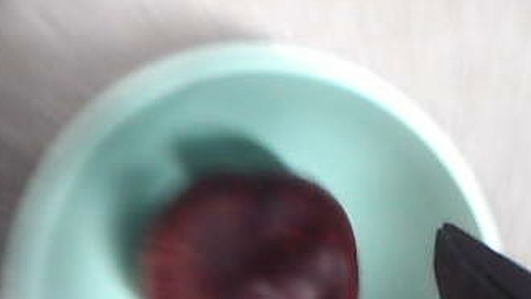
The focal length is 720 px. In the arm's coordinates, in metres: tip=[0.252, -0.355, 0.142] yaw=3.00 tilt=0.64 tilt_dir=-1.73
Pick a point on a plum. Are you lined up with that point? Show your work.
Plum: pixel (250, 280)
Spot straight below the gripper: (221, 261)
Offset right in the image ≈ 0.007 m
Offset up in the image ≈ -0.004 m
Image right, in the arm's axes = (cos(yaw), sin(yaw)) = (cos(3.00), sin(3.00)) = (-0.990, 0.141)
Image up, in the arm's axes = (-sin(yaw), cos(yaw)) = (-0.141, -0.990)
Move = offset right × image right + offset up × image up = 0.007 × (-0.990, 0.141) + (-0.004) × (-0.141, -0.990) = (-0.006, 0.005) m
Goal = tip + move = (0.252, -0.355) + (-0.006, 0.005) = (0.246, -0.350) m
Length of the move = √((-0.006)² + 0.005²) = 0.008 m
Lined up (within 0.02 m)? 0.008 < 0.02, so yes
